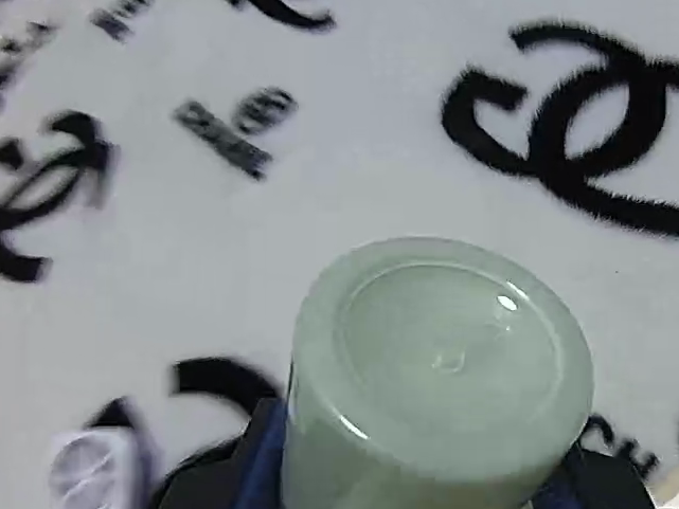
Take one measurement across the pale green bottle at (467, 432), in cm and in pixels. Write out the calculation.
Physical span ≈ 4.1 cm
Edges: (287, 414), (573, 443)
Apparent span = sqrt((573 - 287)^2 + (443 - 414)^2) = 287 px
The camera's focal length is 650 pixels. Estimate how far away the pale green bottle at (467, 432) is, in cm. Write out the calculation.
Depth = focal length * physical span / apparent span = 650 * 4.1 / 287 = 9.3 cm
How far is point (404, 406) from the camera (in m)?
0.09
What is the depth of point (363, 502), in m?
0.09
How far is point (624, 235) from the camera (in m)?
0.20
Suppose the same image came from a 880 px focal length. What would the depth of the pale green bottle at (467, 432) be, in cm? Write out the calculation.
Depth = focal length * physical span / apparent span = 880 * 4.1 / 287 = 12.6 cm
